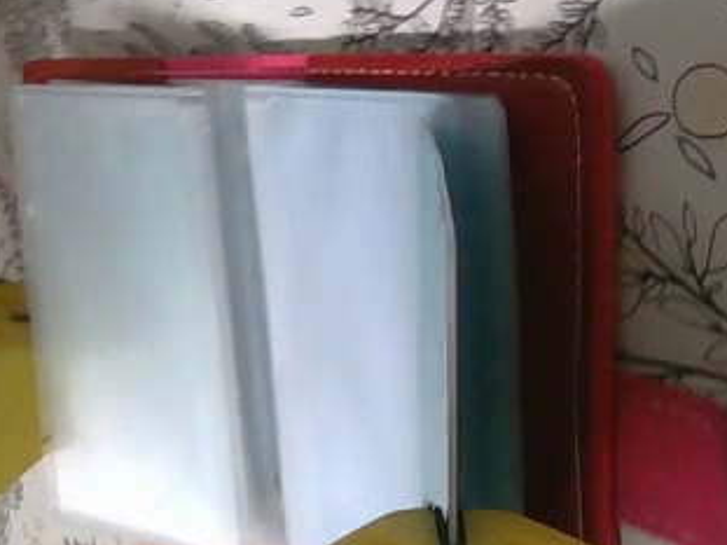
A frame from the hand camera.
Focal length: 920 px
Pixel (134, 22) is how far from the camera? Use inches. Digits only.

7.9

Camera distance of pixel (641, 368)? Use inches. Digits only.

4.6

Please report the distance between the lens and pixel (218, 487). Use inches. Digits only.

6.8

How far from the camera would you say pixel (54, 539) is? Use inches. Digits only.

12.2

